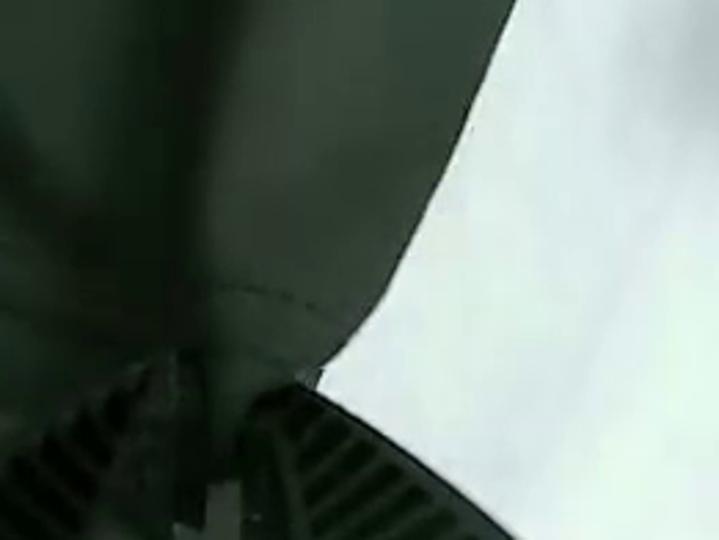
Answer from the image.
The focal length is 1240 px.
[request] please estimate depth for the point at (1,235)
No need to be exact.
[reply] 7 in.
[request] Not the pixel distance, the real one: how far is the point at (1,235) from the point at (604,320)? No need to be exact.
[reply] 4 in.
[request] The point at (439,444) or the point at (31,343), which one's closer?
[reply] The point at (31,343).
[request] For this image, determine the depth of the point at (604,320). No need to be exact.
[reply] 8 in.
[request] what is distance of the point at (670,219) to the camera
No need to be exact.
[reply] 8 in.
[request] Length of the straight line joining the point at (31,343) and the point at (670,219)? No need to be exact.
[reply] 4 in.
